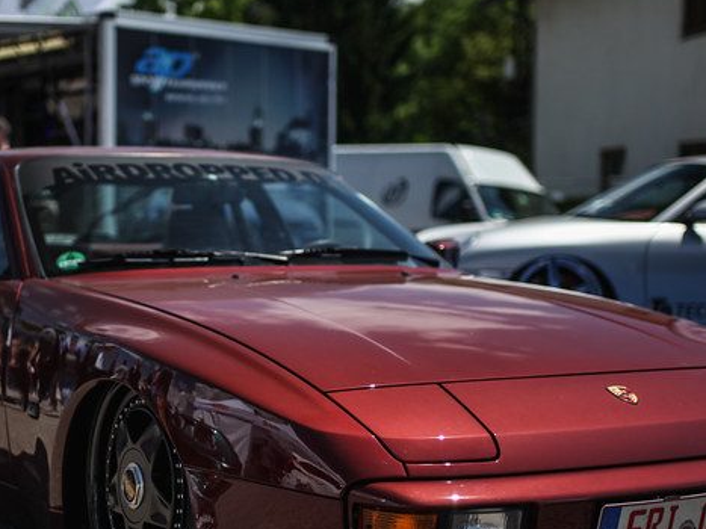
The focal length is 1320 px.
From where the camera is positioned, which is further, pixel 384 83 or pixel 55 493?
pixel 384 83

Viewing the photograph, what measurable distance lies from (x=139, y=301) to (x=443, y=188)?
43.1ft

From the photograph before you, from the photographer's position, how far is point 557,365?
334 cm

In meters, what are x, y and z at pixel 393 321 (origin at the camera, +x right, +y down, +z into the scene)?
(0.11, 0.15, 3.57)

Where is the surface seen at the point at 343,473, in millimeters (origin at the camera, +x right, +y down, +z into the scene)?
(-20, 446, 2811)

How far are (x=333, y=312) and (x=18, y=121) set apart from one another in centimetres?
1062

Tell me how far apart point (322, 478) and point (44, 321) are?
1308mm

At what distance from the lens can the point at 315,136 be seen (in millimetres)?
11664

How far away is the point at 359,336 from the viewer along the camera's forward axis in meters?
3.36

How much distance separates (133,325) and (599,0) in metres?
22.0

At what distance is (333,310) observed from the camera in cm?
362

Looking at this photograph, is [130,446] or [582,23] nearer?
[130,446]

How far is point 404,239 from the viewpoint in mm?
4802

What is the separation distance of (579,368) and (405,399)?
0.55 m

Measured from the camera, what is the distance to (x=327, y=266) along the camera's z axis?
4407mm

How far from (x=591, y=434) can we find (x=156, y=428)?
41.9 inches

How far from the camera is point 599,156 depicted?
24.2 meters

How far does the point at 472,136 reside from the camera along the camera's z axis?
52.5 metres

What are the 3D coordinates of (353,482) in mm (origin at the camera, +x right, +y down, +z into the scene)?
(-1, 463, 2799)

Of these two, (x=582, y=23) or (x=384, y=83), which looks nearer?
(x=582, y=23)

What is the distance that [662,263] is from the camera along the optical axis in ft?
29.3

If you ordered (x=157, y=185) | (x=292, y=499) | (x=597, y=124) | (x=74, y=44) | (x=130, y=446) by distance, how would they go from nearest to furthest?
1. (x=292, y=499)
2. (x=130, y=446)
3. (x=157, y=185)
4. (x=74, y=44)
5. (x=597, y=124)

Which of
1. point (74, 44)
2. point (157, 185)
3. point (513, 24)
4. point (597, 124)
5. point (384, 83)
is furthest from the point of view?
point (513, 24)
